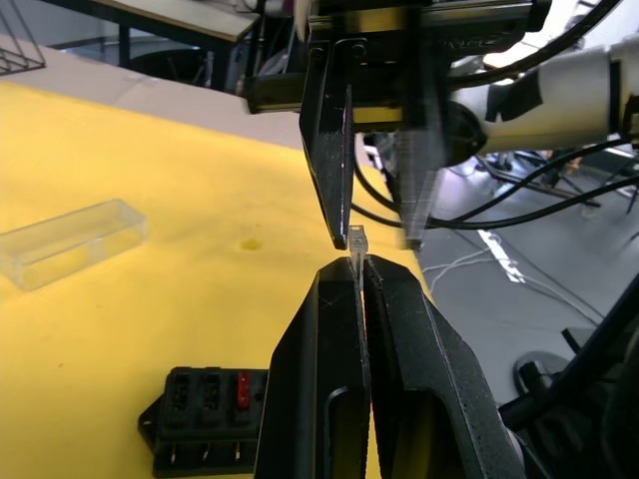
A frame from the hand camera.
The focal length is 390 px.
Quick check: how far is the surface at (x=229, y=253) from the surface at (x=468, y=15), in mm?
247mm
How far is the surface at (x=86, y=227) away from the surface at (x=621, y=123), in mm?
380mm
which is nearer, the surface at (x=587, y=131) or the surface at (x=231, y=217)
the surface at (x=587, y=131)
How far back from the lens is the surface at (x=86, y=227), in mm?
283mm
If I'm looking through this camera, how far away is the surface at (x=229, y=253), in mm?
322mm
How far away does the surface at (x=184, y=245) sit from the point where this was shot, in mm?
314mm
